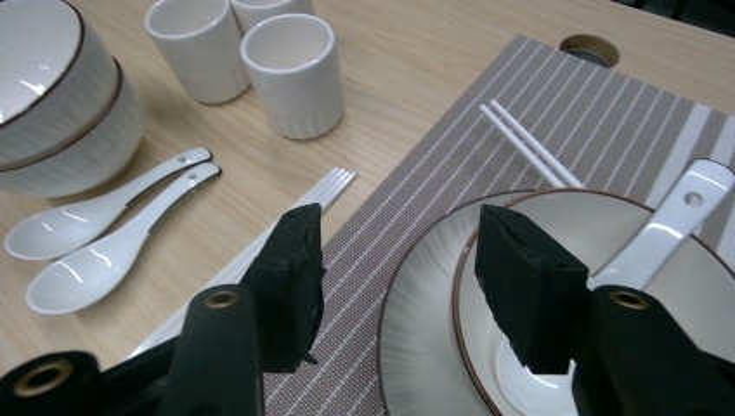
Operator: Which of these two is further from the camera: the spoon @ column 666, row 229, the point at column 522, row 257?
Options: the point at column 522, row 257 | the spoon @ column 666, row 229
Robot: the spoon @ column 666, row 229
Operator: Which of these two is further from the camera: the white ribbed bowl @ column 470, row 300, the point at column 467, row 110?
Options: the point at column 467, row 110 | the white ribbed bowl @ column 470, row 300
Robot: the point at column 467, row 110
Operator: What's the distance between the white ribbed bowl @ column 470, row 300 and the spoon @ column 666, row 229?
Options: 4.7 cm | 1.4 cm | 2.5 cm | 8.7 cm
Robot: 8.7 cm
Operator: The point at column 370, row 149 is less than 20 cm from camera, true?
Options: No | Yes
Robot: No
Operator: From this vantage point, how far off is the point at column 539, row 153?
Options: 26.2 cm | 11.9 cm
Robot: 26.2 cm
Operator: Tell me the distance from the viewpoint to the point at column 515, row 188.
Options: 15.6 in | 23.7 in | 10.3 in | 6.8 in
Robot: 10.3 in
